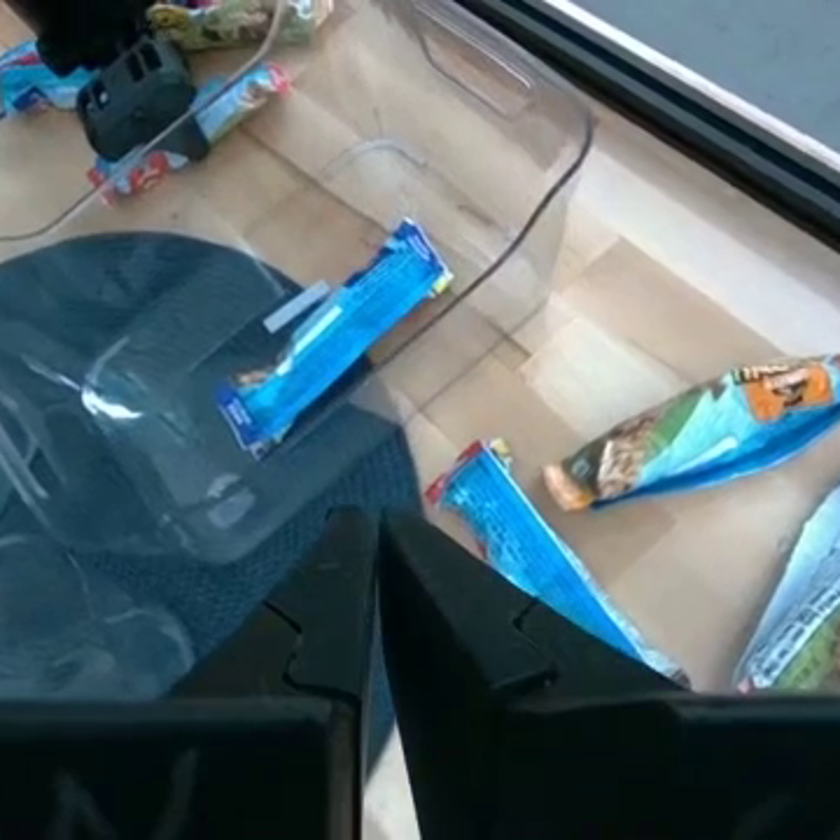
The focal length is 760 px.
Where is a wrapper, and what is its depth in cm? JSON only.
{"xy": [743, 421], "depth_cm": 30.6}
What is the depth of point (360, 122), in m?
0.43
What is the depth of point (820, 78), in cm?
127.3
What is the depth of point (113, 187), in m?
0.47
